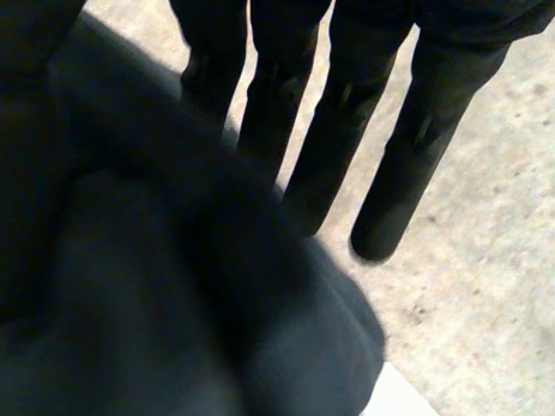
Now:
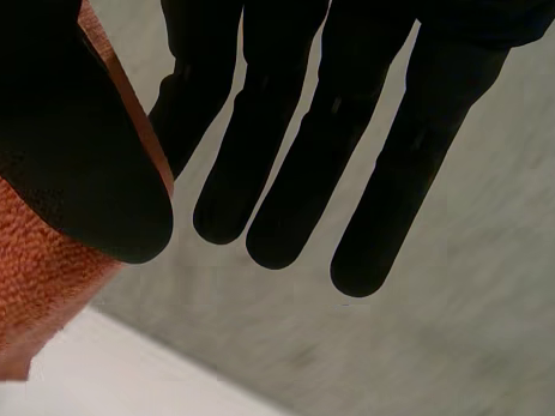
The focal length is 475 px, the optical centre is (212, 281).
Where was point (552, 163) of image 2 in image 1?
out of view
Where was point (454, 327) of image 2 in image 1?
out of view
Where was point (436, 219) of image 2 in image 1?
out of view
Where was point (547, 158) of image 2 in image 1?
out of view
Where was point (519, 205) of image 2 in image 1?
out of view
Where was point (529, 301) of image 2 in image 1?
out of view
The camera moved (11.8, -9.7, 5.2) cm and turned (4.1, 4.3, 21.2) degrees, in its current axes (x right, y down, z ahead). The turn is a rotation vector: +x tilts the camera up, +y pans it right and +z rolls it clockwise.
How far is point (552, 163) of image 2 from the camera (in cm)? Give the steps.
Match in image 1: out of view, so can't triangulate
Depth ≈ 47.6 cm
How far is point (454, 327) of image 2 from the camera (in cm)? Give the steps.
Match in image 1: out of view, so can't triangulate
Depth ≈ 51.6 cm
